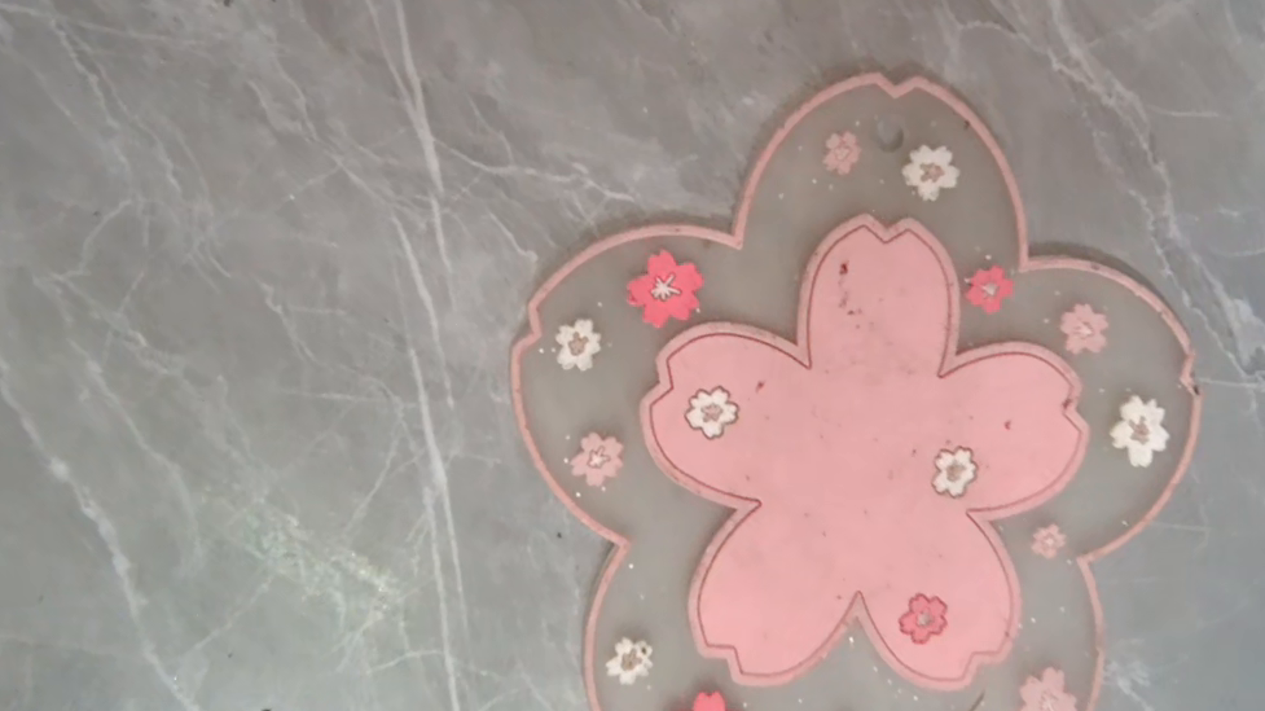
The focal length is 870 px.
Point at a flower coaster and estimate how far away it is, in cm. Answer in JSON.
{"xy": [855, 446], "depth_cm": 19.4}
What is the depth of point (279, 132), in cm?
17.6
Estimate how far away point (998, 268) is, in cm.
19.5
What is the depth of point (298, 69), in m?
0.176
